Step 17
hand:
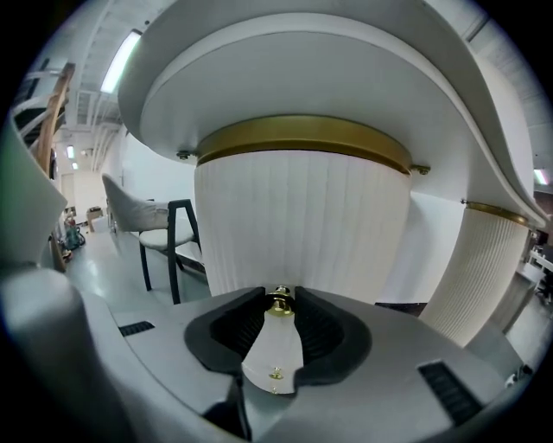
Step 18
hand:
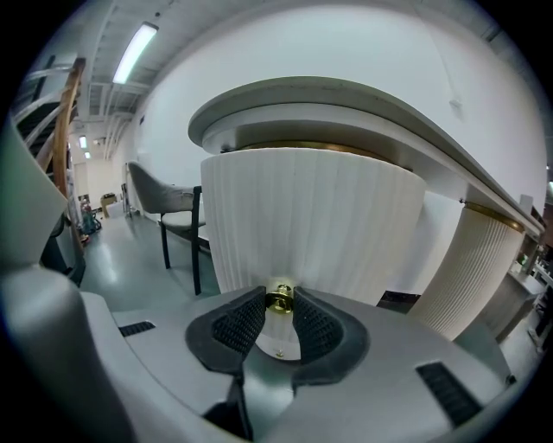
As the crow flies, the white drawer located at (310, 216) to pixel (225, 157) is eight centimetres.
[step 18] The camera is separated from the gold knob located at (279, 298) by ten centimetres.
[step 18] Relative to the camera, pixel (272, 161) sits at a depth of eight centimetres.
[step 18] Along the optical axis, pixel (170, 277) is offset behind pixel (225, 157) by seventy-three centimetres.
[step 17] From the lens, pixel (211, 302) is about seven centimetres away.
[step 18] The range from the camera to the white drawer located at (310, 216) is nine centimetres.
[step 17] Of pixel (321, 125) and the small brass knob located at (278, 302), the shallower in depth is pixel (321, 125).
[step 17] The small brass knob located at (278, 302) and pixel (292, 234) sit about six centimetres from each other.
